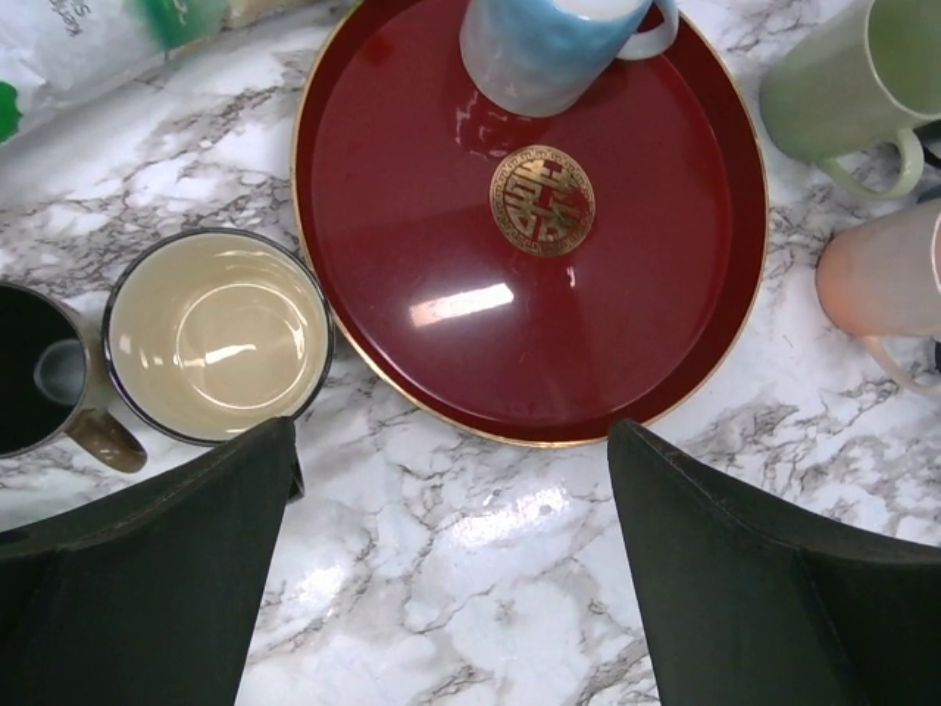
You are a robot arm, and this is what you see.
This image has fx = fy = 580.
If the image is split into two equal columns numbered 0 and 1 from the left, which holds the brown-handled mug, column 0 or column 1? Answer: Column 0
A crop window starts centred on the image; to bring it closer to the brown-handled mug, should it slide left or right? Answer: Left
